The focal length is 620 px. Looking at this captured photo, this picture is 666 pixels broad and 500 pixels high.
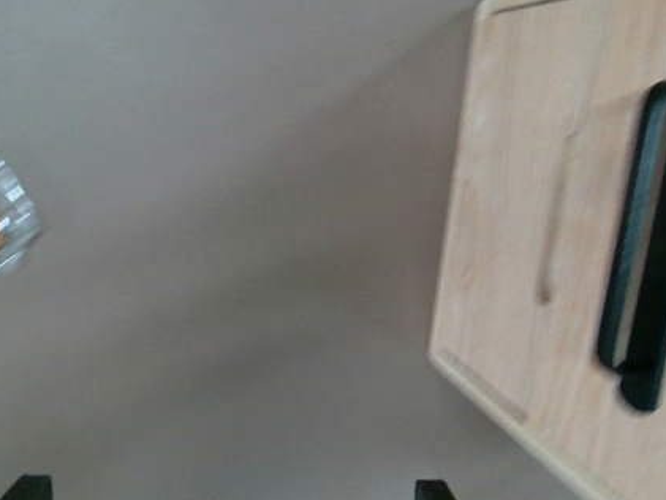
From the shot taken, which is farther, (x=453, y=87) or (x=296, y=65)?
(x=453, y=87)

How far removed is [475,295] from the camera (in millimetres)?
549

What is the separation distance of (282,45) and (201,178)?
128 millimetres

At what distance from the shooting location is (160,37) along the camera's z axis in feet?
1.546

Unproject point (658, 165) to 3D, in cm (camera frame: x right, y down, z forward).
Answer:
(18.0, -4.7, 35.8)

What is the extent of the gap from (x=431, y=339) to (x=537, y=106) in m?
0.255

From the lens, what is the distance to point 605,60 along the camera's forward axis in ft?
1.324

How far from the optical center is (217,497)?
0.583 m

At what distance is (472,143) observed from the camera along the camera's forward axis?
0.558m

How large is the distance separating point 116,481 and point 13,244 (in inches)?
9.40

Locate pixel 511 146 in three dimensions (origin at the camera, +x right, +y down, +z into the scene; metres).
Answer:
(0.140, -0.082, 0.500)

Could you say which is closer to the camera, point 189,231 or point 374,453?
point 189,231

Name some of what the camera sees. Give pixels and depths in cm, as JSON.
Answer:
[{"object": "top drawer", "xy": [551, 212], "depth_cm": 45.3}]

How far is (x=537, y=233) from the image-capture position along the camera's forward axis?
0.468 metres

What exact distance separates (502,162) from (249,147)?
208 millimetres

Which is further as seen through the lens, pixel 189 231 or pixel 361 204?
pixel 361 204

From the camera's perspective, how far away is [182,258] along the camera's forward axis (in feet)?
1.709

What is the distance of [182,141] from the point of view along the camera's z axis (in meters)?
0.497
